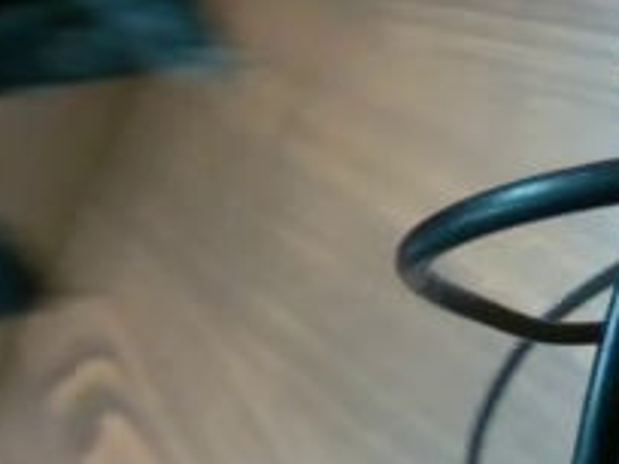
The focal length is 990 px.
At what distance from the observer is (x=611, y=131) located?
16.88 inches

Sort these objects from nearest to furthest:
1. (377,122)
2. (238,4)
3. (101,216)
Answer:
(377,122)
(238,4)
(101,216)

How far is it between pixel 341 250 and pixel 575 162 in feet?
0.563

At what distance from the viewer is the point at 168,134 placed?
2.664 feet

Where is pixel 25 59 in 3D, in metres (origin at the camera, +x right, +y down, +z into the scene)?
(-0.042, -0.027, 0.169)

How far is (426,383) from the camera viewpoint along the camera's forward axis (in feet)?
1.579

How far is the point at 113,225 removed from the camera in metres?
0.843

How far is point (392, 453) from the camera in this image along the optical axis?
48.5 cm

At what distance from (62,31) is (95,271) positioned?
0.700 m

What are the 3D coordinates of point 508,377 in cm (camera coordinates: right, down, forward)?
(9.0, 6.6, 43.7)

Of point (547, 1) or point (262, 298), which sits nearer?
point (547, 1)

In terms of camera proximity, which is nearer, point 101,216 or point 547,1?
point 547,1

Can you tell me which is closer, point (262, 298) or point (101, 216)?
point (262, 298)

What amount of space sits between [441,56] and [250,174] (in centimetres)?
18.4

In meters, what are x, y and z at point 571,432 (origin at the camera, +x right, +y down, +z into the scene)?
(0.109, 0.084, 0.397)

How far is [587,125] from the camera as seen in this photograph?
17.44 inches

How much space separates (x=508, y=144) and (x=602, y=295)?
0.361 ft

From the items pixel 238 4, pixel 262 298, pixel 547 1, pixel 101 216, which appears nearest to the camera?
pixel 547 1

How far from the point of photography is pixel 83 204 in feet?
2.983

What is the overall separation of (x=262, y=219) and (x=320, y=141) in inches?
2.58

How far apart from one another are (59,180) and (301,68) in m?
0.305

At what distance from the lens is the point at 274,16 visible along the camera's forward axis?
0.730 m

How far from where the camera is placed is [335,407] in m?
0.535
